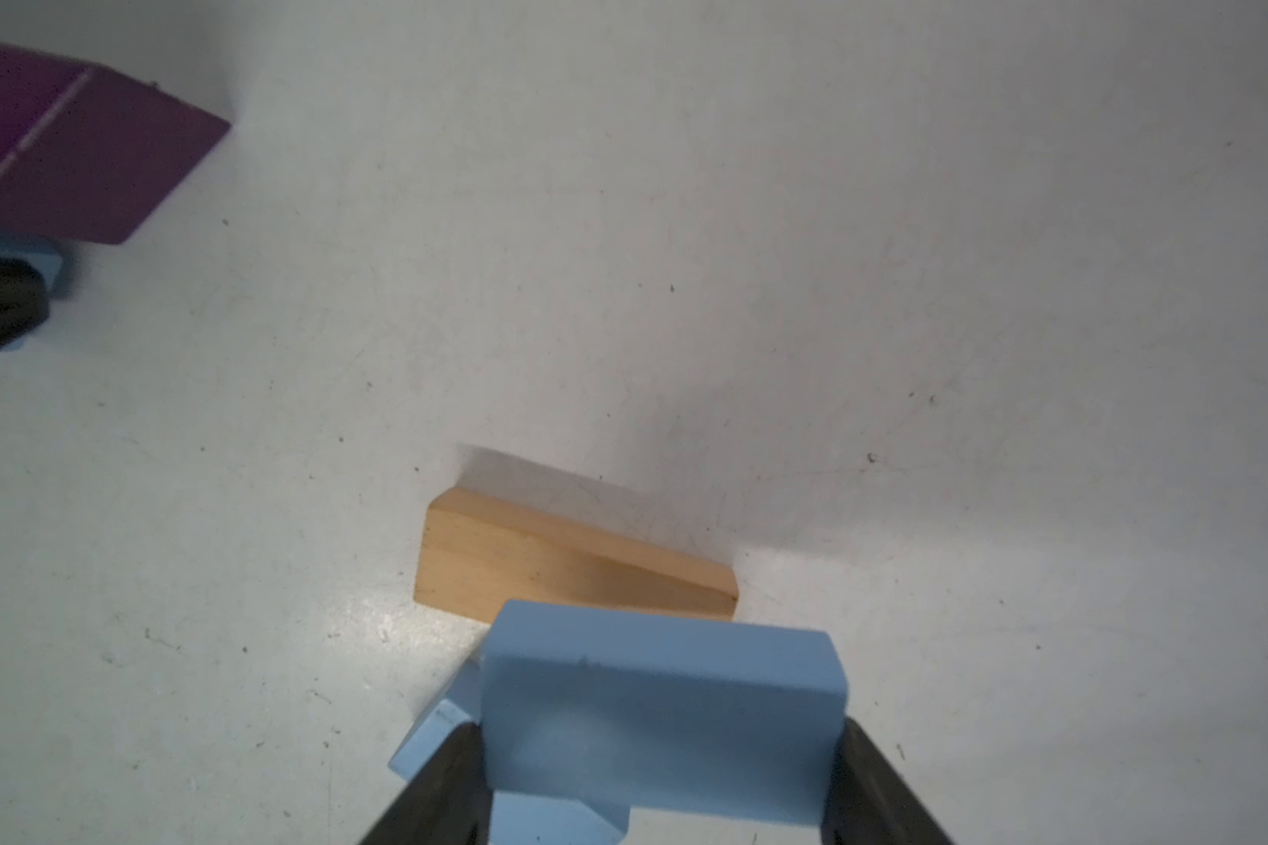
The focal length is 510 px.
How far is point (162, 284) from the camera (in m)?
0.120
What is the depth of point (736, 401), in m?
0.124
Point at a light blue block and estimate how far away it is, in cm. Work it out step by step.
Position in the image: (635, 710)
Endpoints: (481, 695), (841, 730)
Apparent size = √((841 - 481)² + (730 - 695)²) = 362 px
Real size ≈ 6.1 cm
Distance from the camera = focal length · real size / apparent size = 510 · 6.1 / 362 = 8.6 cm
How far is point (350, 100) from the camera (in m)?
0.111
